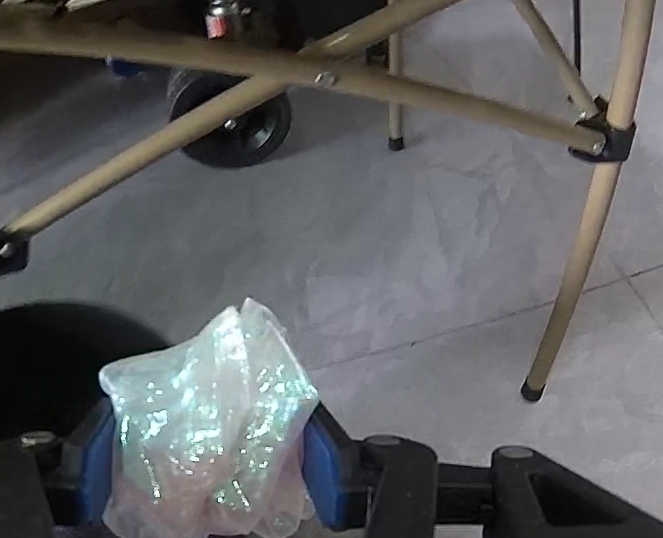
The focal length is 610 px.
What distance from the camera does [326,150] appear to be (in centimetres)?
88.2

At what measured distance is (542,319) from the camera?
2.191ft

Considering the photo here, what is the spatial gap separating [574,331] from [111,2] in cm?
69.9

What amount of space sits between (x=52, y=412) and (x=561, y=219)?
0.656 meters

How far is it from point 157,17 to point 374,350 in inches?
35.17

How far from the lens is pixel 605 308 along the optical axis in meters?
0.676

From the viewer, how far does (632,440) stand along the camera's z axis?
55.9cm

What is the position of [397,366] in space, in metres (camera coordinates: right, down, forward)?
(0.071, 0.101, 0.630)

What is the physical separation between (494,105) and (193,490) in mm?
283

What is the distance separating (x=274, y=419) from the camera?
4.89 inches

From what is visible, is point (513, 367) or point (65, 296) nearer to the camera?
point (513, 367)

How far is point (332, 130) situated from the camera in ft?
3.001

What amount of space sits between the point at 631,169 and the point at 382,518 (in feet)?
3.007

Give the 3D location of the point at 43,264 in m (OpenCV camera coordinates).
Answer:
(-0.376, -0.005, 0.739)

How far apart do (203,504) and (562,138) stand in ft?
1.059

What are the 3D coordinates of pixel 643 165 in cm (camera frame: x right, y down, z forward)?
(49.5, -15.6, 85.5)

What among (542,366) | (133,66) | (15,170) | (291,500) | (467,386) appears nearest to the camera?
(291,500)

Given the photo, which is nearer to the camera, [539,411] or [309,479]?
[309,479]

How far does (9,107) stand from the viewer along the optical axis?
1034 mm

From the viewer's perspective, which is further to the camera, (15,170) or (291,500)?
(15,170)

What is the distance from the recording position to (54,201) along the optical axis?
0.309 metres

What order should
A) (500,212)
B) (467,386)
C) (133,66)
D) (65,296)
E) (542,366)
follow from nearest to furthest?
1. (542,366)
2. (467,386)
3. (65,296)
4. (500,212)
5. (133,66)

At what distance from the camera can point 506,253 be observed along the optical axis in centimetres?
73.7
